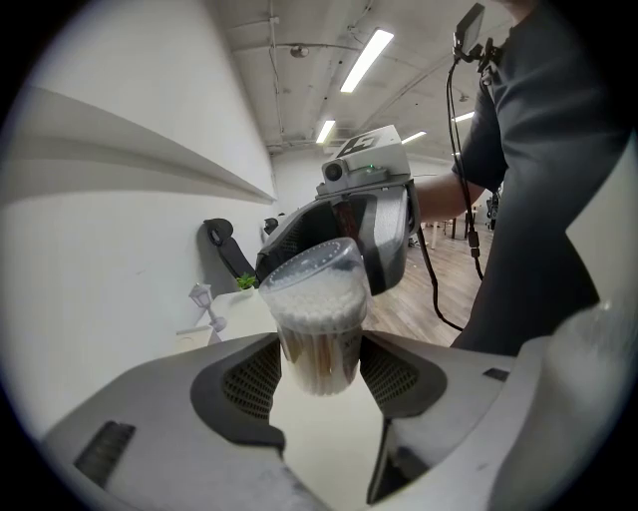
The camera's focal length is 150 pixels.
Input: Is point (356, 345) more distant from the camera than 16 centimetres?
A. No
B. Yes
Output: A
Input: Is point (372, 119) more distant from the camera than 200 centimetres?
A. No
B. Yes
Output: B
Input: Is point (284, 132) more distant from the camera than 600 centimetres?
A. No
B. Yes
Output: A
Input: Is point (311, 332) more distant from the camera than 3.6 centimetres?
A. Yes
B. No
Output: A
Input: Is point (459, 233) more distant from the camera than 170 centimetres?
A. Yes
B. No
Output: A
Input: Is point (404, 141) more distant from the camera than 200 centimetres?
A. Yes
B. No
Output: A
